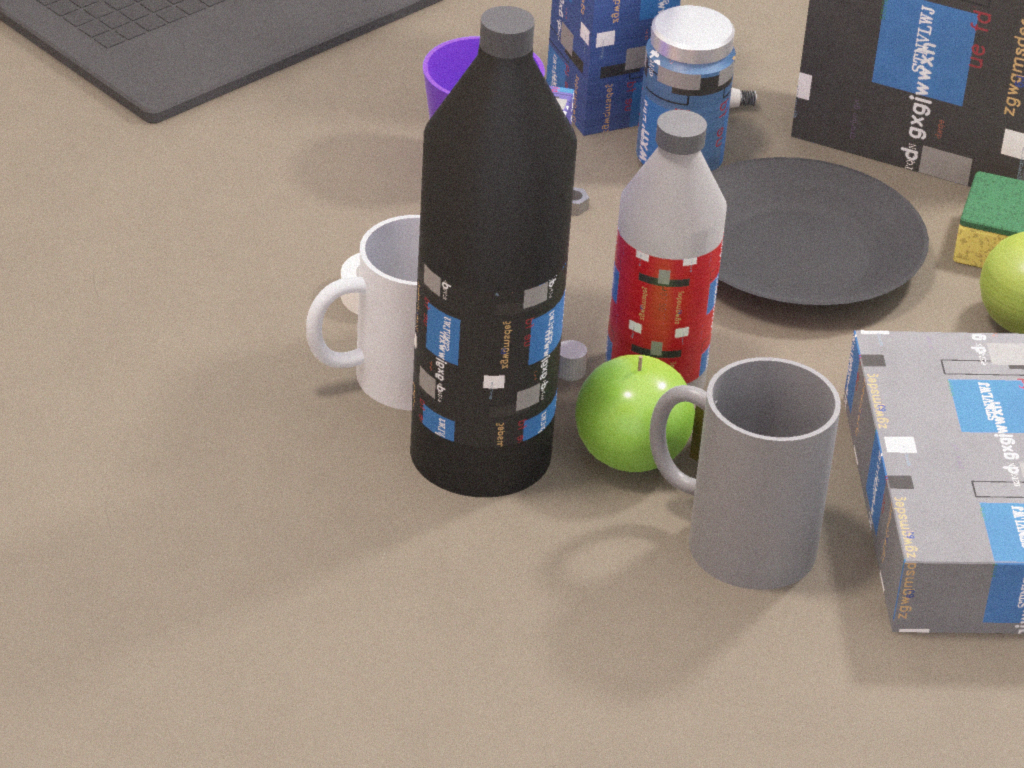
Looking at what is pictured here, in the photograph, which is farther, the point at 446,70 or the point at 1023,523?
the point at 446,70

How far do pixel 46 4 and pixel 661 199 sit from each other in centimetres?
61.8

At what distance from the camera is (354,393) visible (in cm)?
184.8

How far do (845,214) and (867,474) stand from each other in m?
0.29

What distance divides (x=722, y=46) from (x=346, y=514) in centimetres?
46.0

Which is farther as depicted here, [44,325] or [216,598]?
[44,325]

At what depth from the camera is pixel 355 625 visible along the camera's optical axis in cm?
168.0

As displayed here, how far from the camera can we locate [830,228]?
2.01 metres

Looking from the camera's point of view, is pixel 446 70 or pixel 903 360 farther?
pixel 446 70

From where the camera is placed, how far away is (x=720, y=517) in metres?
1.70

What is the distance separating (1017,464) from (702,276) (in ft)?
0.74

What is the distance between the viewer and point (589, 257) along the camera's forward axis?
197.9cm

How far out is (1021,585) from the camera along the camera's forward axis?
168.1 cm

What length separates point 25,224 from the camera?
197.3 cm

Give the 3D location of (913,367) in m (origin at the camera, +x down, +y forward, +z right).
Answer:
(-0.010, 1.810, 0.249)

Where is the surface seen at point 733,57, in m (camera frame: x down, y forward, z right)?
(-0.226, 2.015, 0.153)

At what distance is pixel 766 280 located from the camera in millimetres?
1962
